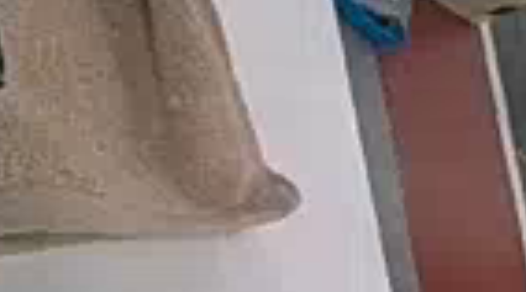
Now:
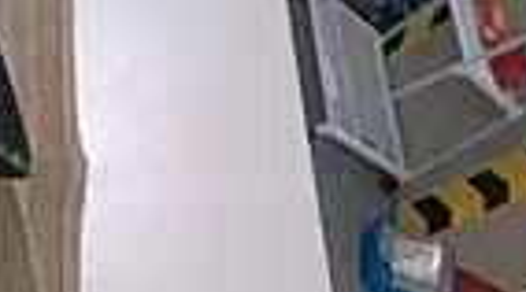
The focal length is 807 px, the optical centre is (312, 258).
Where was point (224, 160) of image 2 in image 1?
out of view
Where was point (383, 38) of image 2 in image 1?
out of view
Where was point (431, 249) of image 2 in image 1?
out of view
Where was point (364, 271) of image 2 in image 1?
out of view
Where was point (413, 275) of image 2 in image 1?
out of view
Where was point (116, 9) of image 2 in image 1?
out of view
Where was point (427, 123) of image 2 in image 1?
out of view
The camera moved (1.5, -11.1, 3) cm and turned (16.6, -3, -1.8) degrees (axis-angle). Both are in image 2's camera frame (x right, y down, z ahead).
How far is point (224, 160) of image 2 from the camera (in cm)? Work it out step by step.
Match in image 1: out of view, so can't triangulate
Depth ≈ 44.2 cm
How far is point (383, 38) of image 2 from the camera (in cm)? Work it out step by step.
Match in image 1: out of view, so can't triangulate
Depth ≈ 263.6 cm
